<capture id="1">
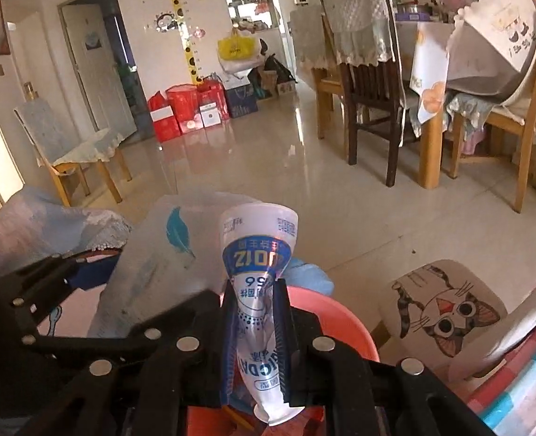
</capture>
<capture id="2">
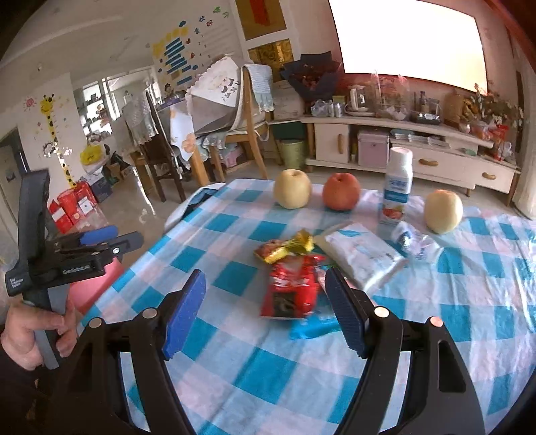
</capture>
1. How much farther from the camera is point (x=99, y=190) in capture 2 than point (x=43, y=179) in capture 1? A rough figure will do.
0.8 m
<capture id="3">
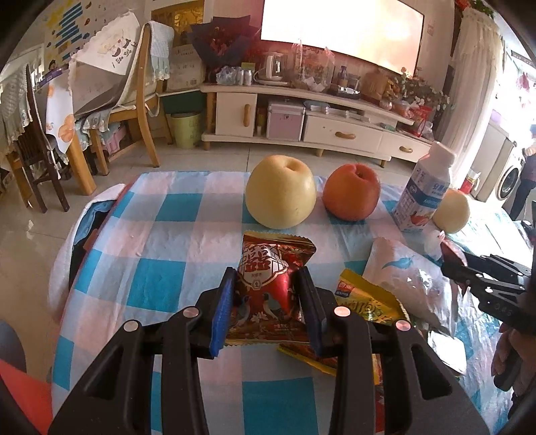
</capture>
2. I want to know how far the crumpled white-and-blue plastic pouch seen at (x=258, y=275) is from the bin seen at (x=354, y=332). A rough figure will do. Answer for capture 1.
0.2 m
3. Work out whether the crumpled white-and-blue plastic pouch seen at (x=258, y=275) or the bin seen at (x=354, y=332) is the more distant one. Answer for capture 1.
the bin
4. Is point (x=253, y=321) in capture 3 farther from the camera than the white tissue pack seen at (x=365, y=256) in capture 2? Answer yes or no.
no
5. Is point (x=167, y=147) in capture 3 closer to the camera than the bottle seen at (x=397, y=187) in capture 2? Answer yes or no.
no
